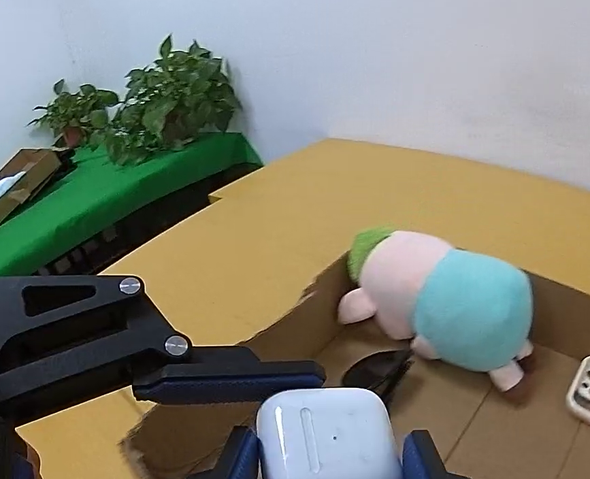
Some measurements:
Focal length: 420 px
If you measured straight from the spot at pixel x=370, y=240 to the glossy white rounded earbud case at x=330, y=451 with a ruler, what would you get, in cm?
Around 29 centimeters.

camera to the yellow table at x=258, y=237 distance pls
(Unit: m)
That's 0.66 meters.

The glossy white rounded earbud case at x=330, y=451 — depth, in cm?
Maybe 10 centimeters.

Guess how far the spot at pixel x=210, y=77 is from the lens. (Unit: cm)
It's about 116 centimeters away.

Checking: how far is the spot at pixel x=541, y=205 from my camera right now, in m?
The camera is 0.63 meters from the spot at pixel x=541, y=205.

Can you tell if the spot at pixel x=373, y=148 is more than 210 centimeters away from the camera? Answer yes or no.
no

